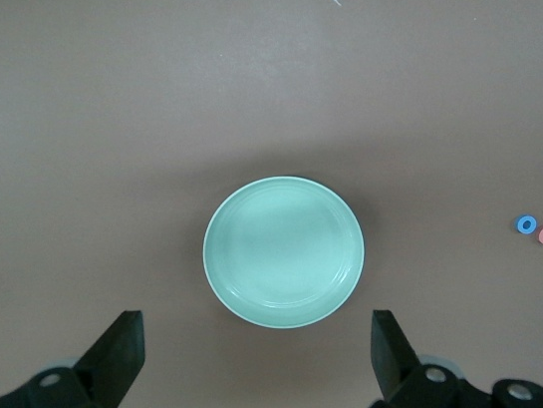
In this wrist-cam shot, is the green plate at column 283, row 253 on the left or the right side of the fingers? Right.
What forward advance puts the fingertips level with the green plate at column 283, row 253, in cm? 32.9 centimeters.
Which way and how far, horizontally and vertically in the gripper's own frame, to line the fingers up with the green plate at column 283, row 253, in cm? 1.0 centimeters to the right; 7.1 centimeters down.
